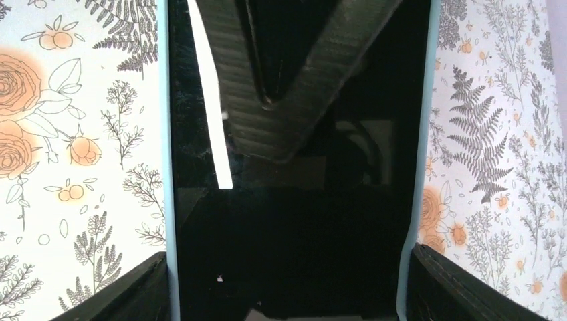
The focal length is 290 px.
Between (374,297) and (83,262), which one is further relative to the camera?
(83,262)

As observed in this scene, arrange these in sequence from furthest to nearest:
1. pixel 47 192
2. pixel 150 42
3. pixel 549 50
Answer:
pixel 549 50
pixel 150 42
pixel 47 192

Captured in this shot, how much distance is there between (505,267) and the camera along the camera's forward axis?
324 millimetres

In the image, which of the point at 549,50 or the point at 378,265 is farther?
the point at 549,50

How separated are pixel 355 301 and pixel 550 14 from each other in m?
0.516

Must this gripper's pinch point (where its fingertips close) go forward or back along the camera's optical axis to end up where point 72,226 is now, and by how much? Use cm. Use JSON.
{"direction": "forward", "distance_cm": 8.2}

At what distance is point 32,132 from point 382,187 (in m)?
0.204

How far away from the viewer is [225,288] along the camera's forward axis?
86 mm

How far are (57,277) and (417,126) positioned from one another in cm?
21.4

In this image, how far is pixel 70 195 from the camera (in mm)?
178

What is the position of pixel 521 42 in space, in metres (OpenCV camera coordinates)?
(0.301, -0.153, 0.362)

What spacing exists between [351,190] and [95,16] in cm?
20.7

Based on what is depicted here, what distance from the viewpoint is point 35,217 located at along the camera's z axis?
171mm

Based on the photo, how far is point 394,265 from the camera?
3.42 inches

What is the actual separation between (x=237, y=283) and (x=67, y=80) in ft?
0.591

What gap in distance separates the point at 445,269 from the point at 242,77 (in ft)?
0.229

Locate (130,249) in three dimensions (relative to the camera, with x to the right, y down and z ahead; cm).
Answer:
(-10.2, 5.7, 18.8)

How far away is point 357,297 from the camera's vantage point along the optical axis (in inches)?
3.47

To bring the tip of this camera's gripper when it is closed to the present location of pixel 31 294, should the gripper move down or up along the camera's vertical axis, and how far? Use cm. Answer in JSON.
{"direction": "down", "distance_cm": 4.4}

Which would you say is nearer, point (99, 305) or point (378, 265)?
point (99, 305)

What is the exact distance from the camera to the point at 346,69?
60 mm

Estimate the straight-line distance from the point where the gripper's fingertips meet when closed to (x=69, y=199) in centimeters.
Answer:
16.0

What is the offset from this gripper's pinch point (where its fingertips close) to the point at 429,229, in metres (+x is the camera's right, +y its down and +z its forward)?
(0.143, 0.033, 0.190)

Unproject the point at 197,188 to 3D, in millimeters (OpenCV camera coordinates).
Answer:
(-25, 7, 82)

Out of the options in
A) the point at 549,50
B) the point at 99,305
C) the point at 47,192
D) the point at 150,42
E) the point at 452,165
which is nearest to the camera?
the point at 99,305

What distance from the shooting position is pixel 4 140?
168 millimetres

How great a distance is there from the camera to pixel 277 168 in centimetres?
8.2
